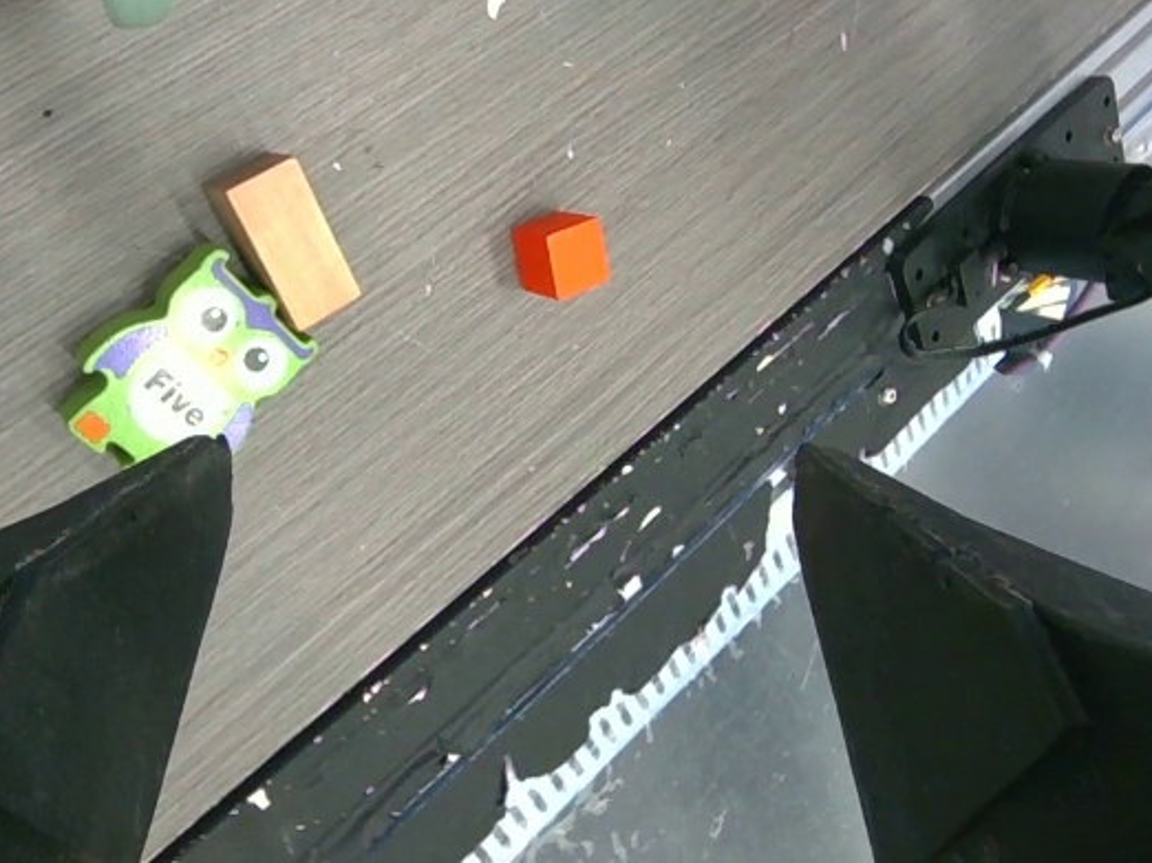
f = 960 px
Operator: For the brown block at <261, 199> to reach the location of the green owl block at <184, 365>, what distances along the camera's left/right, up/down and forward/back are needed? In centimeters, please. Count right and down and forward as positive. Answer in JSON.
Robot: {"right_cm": -2.5, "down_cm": 5.0, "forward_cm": 0.4}
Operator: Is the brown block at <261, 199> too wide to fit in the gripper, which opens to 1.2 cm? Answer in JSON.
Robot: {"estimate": true}
